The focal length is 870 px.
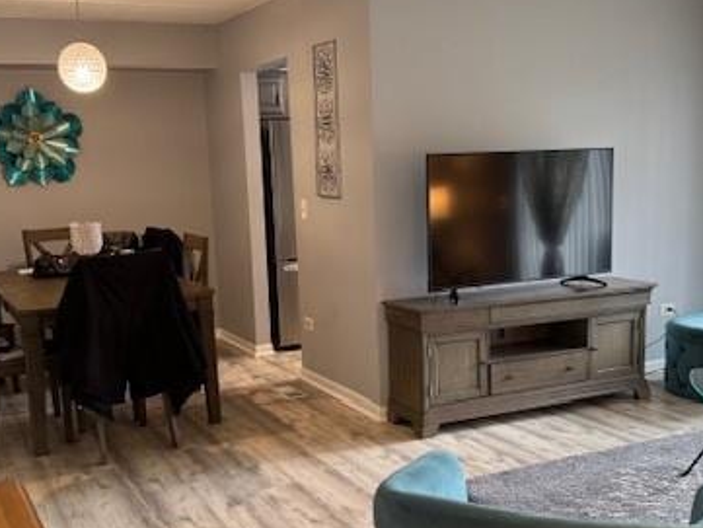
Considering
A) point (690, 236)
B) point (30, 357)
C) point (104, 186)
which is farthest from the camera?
point (104, 186)

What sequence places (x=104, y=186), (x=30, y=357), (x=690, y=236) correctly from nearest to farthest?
(x=30, y=357) < (x=690, y=236) < (x=104, y=186)

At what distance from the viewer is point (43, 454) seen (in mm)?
4377

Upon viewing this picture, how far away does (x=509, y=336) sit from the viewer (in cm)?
504

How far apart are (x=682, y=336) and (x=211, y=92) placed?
3.99 m

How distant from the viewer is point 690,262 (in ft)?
18.8

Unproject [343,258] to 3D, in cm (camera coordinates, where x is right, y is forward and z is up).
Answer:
(-4, 508, 3)

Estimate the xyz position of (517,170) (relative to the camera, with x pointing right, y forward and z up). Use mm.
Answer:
(888, 4730, 497)

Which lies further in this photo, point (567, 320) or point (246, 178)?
point (246, 178)

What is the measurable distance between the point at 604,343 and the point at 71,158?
4064 millimetres

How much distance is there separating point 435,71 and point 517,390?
69.8 inches

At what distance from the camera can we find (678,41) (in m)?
5.48

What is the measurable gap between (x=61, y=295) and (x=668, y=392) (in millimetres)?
3543

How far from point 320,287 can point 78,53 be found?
1.91 m

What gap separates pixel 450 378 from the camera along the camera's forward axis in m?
4.53

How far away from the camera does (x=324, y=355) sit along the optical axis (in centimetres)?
545

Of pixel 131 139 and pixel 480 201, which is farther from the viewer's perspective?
pixel 131 139

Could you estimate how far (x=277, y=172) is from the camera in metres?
6.44

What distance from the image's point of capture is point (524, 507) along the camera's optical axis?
11.6 feet

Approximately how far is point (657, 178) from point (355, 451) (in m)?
2.67

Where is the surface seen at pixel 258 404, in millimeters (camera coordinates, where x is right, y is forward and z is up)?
(-565, 5245, -851)

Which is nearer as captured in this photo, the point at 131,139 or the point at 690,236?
the point at 690,236

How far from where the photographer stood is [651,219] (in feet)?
18.2
